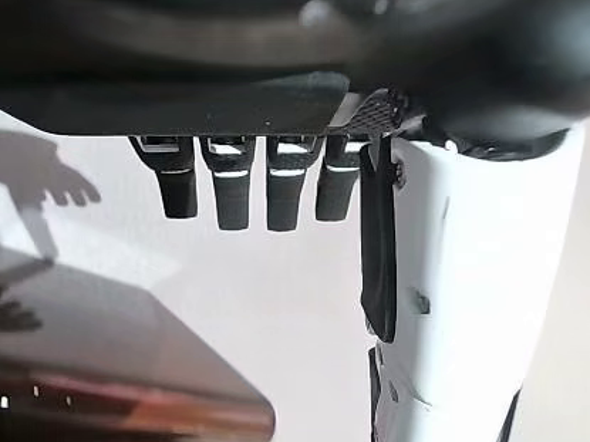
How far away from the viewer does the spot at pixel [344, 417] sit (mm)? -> Somewhere near 1099 millimetres.
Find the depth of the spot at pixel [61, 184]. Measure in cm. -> 63.4 centimetres.
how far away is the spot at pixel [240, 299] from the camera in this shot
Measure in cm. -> 86.5 centimetres from the camera.
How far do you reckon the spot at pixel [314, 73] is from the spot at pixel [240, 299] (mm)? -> My estimate is 826 millimetres.
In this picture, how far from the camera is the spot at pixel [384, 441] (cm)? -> That's 10.0 centimetres.
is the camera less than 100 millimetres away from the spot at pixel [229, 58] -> yes
